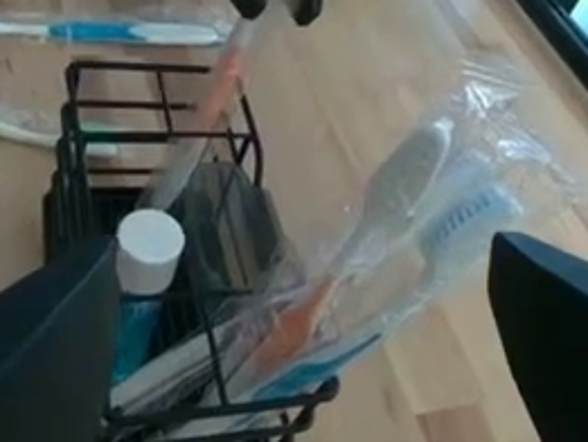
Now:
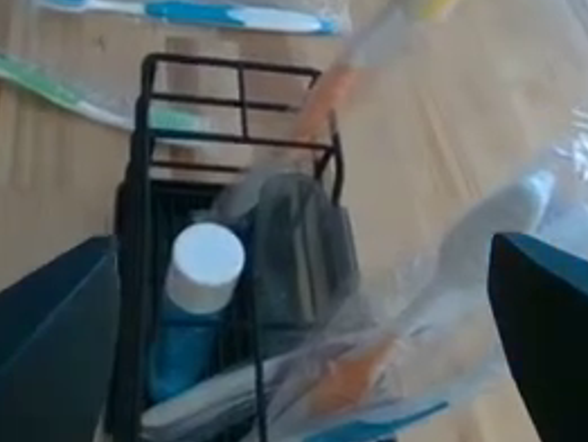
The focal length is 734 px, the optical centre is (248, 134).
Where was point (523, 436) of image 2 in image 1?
[438, 387]
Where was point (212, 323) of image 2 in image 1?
[160, 300]
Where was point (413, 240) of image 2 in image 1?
[323, 224]
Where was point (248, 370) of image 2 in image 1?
[201, 338]
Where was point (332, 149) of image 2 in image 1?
[250, 137]
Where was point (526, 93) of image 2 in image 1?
[408, 87]
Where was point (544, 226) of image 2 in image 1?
[448, 165]
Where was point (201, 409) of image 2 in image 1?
[154, 384]
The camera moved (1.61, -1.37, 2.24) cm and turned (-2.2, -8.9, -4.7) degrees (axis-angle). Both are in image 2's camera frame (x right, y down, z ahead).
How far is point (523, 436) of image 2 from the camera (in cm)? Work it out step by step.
Match in image 1: (438, 387)
Lens distortion: small
Corrected for the turn = (438, 387) rotated by (2.2, 8.9, 4.7) degrees = (541, 388)
Parallax in y = 388 - 436 = -48 px
Pixels from centre = 388 - 134 = 254 px
Depth = (focal length · move down - pixels from centre · move ahead) / parallax = (734 · (-1.37) - 254 · 2.24) / (-48) = (-1005.58 - 568.96) / (-48) = -1574.54 / (-48) = 32.8 cm
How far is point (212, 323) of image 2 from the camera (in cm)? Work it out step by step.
Match in image 1: (160, 300)
Lens distortion: small
Corrected for the turn = (160, 300) rotated by (2.2, 8.9, 4.7) degrees = (263, 266)
Parallax in y = 266 - 323 = -57 px
Pixels from centre = 266 - 134 = 132 px
Depth = (focal length · move down - pixels from centre · move ahead) / parallax = (734 · (-1.37) - 132 · 2.24) / (-57) = (-1005.58 - 295.68) / (-57) = -1301.26 / (-57) = 22.8 cm
